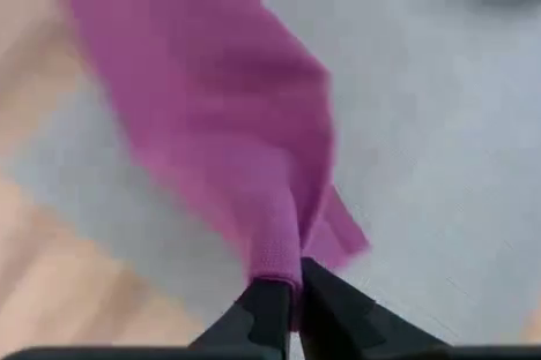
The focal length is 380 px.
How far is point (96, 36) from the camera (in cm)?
24.5
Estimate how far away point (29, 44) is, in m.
0.24
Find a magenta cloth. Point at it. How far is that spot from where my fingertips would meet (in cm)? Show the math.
Where the fingertips would meet: at (297, 275), depth: about 11.0 cm
Magenta cloth: at (212, 76), depth: about 24.3 cm
Forward = object depth - fingertip depth = 24.3 - 11.0 = 13.3 cm
Right of the fingertips: about -4.3 cm
Down from the fingertips: about -10.6 cm
Straight-line distance = sqrt(forward^2 + right^2 + down^2) = sqrt(13.3^2 + (-4.3)^2 + (-10.6)^2) = 17.5 cm
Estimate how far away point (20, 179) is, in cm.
23.0
